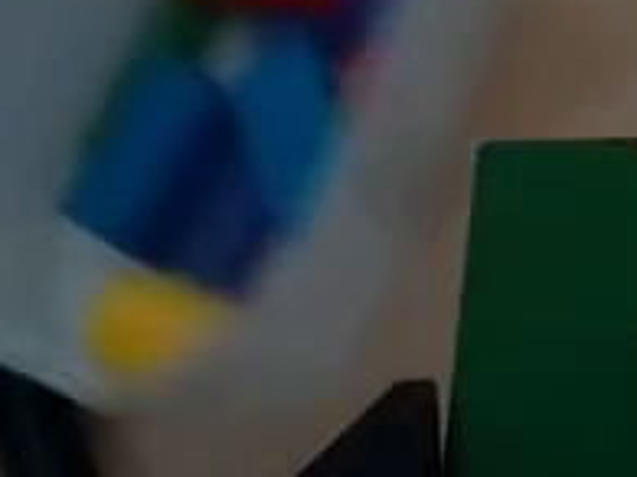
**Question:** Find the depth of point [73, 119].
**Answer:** 35.5 cm.

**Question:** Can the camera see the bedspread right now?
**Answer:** No.

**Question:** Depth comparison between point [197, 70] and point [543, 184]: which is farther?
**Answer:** Point [197, 70].

